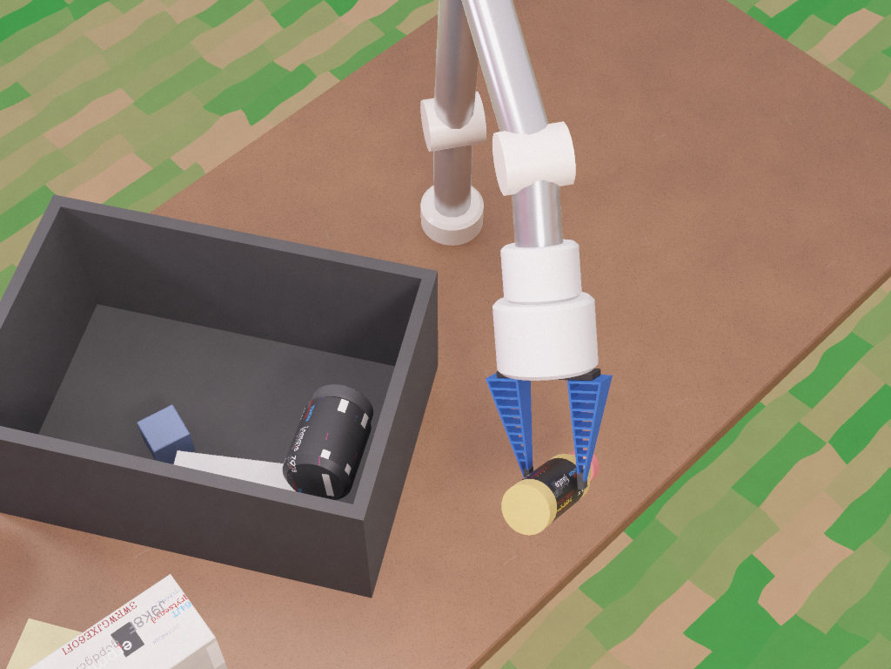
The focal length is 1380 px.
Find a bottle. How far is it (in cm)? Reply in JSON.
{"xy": [545, 494], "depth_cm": 111.1}
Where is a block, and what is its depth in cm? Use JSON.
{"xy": [165, 435], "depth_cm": 133.1}
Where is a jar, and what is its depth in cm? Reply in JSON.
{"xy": [329, 442], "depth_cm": 123.7}
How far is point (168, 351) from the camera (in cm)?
142.7
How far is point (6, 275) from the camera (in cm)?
244.3
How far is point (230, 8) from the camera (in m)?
2.800
